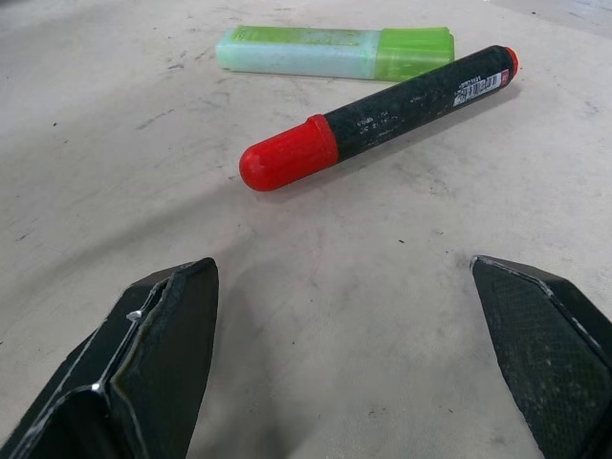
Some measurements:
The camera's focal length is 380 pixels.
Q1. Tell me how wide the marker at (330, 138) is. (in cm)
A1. Approximately 1.7 cm.

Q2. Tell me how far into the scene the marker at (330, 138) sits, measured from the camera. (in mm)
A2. Maybe 126 mm.

